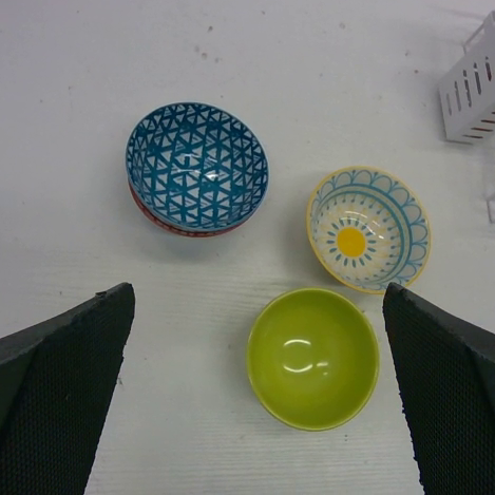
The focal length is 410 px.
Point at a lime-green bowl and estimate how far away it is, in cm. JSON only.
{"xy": [313, 346], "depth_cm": 36.9}
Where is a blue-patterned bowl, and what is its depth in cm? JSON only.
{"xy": [367, 221], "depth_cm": 42.5}
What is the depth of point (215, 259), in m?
0.390
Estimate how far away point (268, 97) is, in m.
0.451
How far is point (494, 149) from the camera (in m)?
0.503
